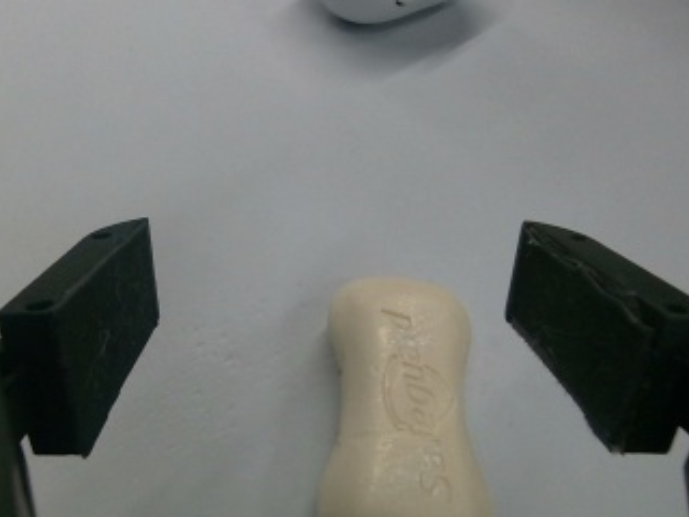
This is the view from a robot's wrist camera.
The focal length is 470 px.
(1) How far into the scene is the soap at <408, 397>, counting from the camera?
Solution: Roughly 0.142 metres
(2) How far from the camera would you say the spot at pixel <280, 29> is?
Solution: Roughly 0.291 metres
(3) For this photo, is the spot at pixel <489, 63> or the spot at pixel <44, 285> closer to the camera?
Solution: The spot at pixel <44, 285>
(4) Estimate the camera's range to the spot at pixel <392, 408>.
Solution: Roughly 0.139 metres
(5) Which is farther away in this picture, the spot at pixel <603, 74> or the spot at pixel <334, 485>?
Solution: The spot at pixel <603, 74>
